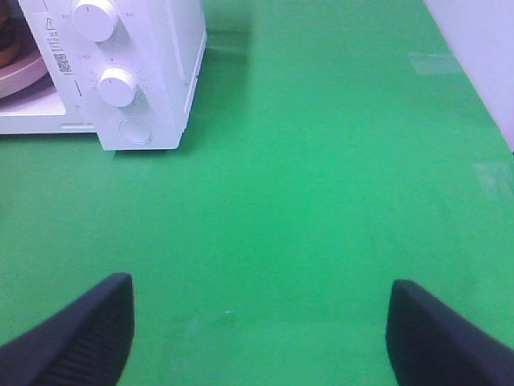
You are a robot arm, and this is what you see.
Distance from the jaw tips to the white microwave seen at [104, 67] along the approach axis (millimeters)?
approx. 359 millimeters
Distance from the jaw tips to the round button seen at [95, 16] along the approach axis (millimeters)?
approx. 323 millimeters
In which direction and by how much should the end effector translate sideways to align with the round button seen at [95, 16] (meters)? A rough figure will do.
left by 0.14 meters
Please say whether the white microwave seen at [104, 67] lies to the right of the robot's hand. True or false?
false
